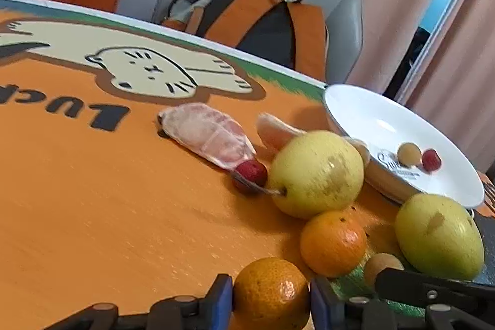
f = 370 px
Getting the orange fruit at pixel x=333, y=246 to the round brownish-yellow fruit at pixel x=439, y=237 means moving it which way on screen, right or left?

right

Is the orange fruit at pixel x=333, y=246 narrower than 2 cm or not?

nope

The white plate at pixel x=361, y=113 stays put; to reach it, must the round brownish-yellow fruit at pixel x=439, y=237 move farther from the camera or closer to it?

farther

